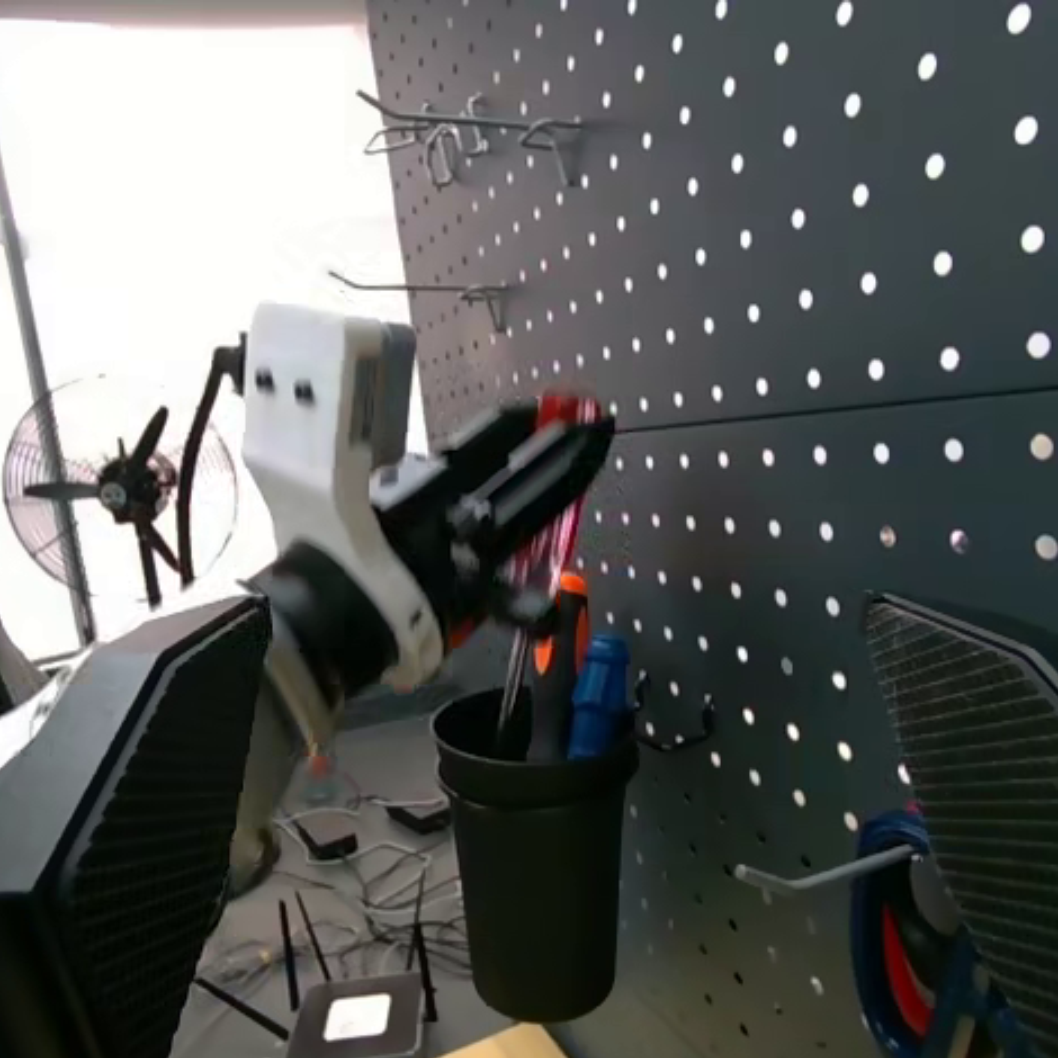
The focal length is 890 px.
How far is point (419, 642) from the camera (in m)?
0.243
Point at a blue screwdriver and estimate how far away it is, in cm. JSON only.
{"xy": [599, 687], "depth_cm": 34.5}
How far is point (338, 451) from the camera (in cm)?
21.8
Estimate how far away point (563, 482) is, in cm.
26.8
